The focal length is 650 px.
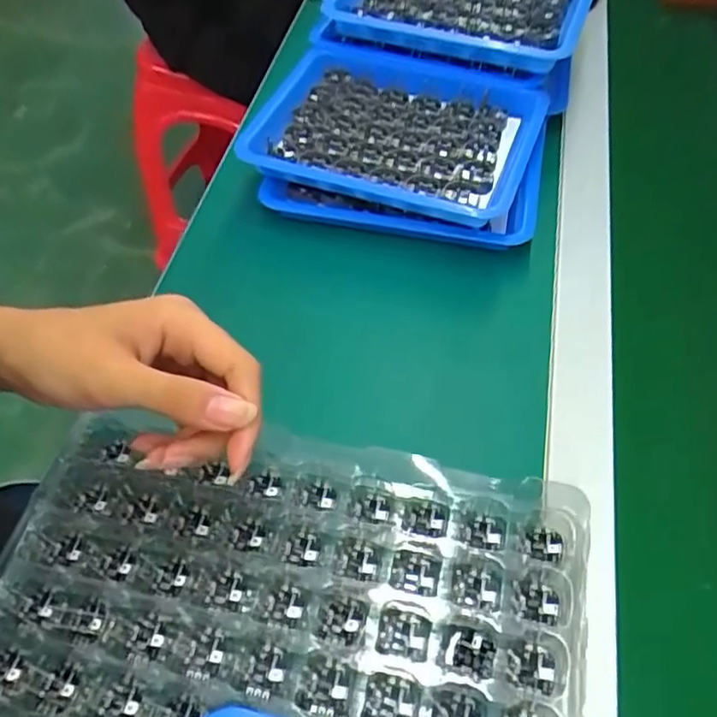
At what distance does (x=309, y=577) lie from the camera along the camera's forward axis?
0.34 meters

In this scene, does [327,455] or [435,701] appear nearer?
[435,701]

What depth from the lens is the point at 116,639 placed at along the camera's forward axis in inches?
13.03

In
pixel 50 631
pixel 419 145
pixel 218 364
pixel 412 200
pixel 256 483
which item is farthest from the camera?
pixel 419 145

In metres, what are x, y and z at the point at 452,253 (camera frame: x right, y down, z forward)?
(0.074, -0.083, 0.511)

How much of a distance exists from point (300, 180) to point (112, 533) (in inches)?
11.41

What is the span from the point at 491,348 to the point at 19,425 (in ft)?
3.50

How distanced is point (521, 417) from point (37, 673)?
1.485ft

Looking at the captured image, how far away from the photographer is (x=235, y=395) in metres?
0.29

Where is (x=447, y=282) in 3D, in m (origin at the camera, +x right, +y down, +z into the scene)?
(0.073, -0.063, 0.535)

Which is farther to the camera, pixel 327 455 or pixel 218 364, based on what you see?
pixel 327 455

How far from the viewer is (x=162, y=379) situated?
28.6 cm

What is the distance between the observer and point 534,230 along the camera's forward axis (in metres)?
0.48

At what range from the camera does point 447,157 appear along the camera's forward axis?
50.5 centimetres

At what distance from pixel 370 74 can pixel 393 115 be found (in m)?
0.08

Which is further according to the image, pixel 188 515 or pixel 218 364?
pixel 188 515

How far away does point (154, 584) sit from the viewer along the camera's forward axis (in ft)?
1.13

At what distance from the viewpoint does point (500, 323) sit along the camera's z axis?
560 mm

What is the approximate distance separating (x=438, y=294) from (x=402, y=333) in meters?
0.07

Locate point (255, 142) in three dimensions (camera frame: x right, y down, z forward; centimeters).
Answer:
(-8.1, -17.1, 51.1)

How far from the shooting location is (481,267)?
1.691 feet

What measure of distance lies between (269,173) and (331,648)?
0.35 m

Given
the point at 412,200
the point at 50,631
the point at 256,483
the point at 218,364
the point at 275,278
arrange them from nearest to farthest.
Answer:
the point at 218,364 < the point at 50,631 < the point at 256,483 < the point at 412,200 < the point at 275,278
